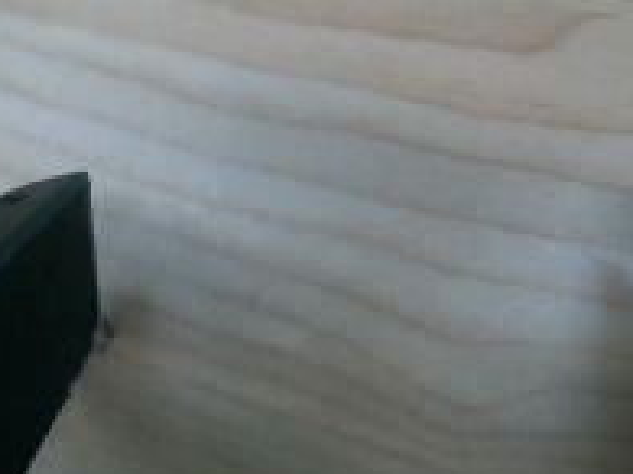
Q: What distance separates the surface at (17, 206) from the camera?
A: 3.2 inches
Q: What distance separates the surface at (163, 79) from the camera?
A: 4.7 inches
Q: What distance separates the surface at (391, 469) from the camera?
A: 3.8 inches
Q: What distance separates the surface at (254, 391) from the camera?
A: 3.9 inches
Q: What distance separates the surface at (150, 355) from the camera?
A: 4.0 inches
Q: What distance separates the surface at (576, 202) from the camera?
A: 4.3 inches
